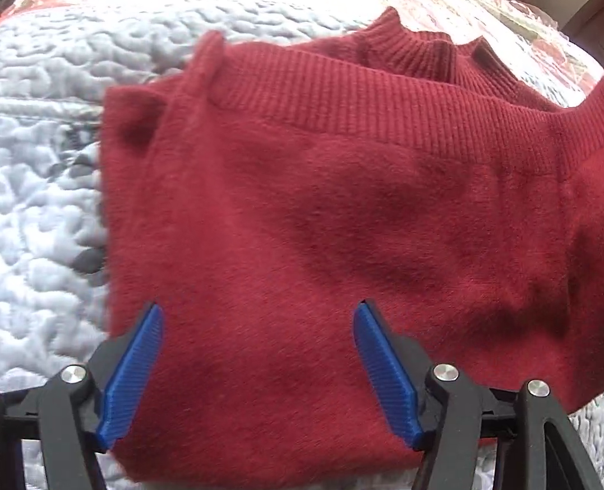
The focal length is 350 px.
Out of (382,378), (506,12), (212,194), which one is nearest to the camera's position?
(382,378)

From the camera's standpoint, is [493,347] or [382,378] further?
[493,347]

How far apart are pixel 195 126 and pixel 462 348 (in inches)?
8.27

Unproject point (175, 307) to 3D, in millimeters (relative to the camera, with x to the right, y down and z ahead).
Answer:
(-56, 29, 144)

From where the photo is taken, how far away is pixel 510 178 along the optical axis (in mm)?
229

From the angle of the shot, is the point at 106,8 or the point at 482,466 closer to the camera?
the point at 482,466

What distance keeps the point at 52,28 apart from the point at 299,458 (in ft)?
1.24

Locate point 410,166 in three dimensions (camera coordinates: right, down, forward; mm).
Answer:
(71, -49, 211)

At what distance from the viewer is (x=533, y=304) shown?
0.22 m

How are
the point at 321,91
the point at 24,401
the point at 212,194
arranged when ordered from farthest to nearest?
the point at 321,91 > the point at 212,194 > the point at 24,401

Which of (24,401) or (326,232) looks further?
(326,232)

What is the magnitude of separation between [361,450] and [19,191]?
0.858ft

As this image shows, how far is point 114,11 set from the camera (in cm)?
21.6

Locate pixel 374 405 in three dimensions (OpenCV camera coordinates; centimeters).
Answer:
(4.3, 9.1, 17.8)

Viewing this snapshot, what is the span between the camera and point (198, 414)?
139mm

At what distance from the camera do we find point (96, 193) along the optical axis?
6.87 inches

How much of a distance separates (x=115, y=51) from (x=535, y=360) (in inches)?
15.64

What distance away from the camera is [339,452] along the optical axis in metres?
0.16

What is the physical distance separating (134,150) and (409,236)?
0.560 ft

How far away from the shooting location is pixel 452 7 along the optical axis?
76.1 cm

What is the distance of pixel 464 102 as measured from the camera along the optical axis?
233mm

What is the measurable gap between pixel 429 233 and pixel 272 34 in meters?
0.20

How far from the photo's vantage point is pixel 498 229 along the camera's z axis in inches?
8.59
